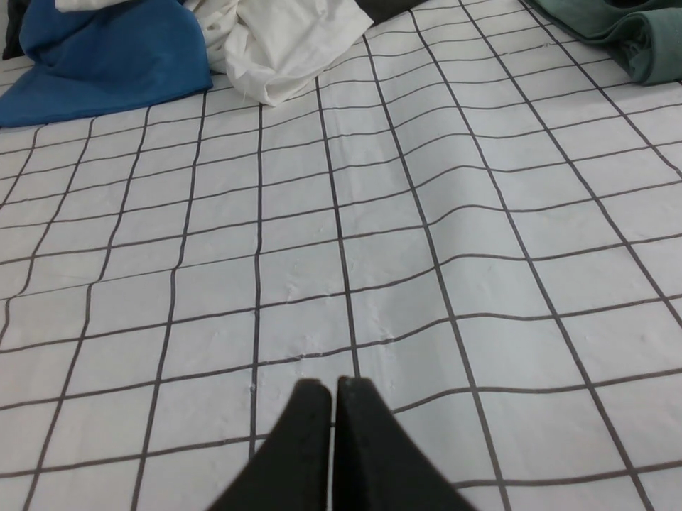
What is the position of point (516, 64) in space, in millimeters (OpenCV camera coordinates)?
(130, -143, 487)

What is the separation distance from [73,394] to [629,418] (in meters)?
0.248

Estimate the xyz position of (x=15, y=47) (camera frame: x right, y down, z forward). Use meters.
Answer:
(-0.366, -0.234, 0.717)

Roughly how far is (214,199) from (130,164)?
9.7cm

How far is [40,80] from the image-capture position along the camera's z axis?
2.029 feet

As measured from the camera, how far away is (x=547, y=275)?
314 millimetres

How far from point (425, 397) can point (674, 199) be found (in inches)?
6.95

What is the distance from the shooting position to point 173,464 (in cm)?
26.8

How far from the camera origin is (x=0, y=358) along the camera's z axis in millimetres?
335

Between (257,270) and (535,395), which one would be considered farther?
(257,270)

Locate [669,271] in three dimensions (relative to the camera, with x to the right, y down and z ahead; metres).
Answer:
(0.152, 0.007, 0.305)

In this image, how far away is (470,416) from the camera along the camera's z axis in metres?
0.259

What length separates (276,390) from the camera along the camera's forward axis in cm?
28.9

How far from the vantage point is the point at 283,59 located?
534mm

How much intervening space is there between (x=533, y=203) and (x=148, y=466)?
0.238m

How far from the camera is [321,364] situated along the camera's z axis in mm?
296

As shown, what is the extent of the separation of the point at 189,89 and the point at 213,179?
0.483ft

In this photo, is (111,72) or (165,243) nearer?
(165,243)

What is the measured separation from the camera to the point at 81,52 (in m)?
0.594

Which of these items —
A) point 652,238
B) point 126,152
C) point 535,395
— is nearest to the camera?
point 535,395

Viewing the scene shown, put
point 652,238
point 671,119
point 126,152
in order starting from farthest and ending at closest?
point 126,152 > point 671,119 > point 652,238

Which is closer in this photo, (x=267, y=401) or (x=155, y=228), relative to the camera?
(x=267, y=401)

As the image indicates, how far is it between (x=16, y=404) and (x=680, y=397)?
11.65 inches
